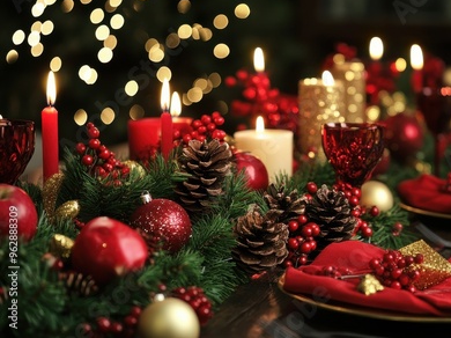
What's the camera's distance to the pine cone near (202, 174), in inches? 58.1 inches
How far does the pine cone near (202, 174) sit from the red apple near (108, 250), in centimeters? 23.9 centimeters
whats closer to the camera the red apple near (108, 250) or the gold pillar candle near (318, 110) The red apple
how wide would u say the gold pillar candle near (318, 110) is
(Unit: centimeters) 6.7 centimeters
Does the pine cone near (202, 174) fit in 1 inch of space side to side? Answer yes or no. No
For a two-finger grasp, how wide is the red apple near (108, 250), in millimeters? 75 millimeters
